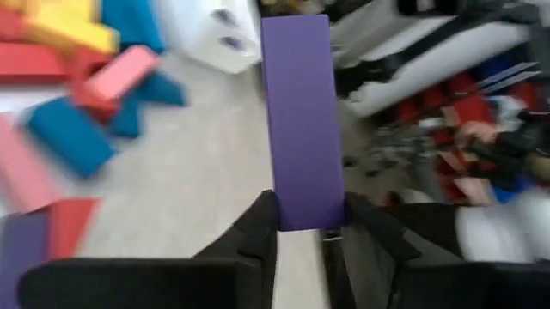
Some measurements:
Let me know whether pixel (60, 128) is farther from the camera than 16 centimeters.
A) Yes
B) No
A) Yes

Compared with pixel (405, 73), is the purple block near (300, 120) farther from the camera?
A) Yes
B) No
B) No

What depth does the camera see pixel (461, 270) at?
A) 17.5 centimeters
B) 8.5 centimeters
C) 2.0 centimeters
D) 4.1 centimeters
D) 4.1 centimeters

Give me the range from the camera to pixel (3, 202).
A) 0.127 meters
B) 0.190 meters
B) 0.190 meters

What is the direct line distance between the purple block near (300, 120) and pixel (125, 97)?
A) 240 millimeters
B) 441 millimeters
A) 240 millimeters

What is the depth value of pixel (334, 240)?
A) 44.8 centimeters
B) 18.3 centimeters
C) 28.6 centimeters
A) 44.8 centimeters

